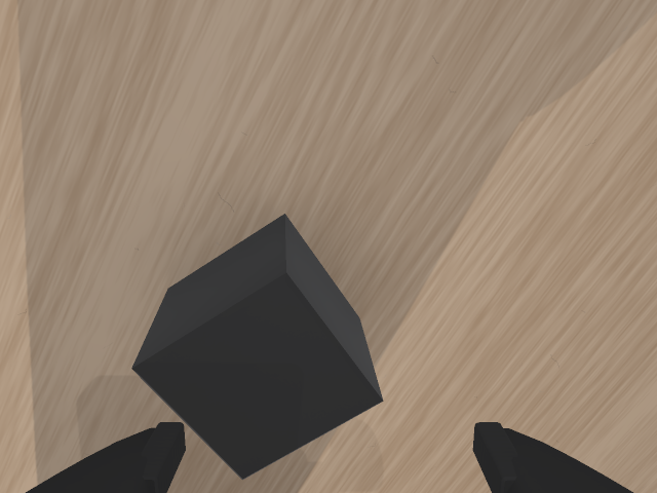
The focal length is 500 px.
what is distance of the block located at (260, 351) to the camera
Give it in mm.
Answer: 149 mm
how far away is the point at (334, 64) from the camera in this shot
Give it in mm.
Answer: 173 mm
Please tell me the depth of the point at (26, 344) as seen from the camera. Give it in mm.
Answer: 203 mm
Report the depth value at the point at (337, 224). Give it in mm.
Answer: 195 mm
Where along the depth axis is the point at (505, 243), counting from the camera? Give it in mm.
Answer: 205 mm
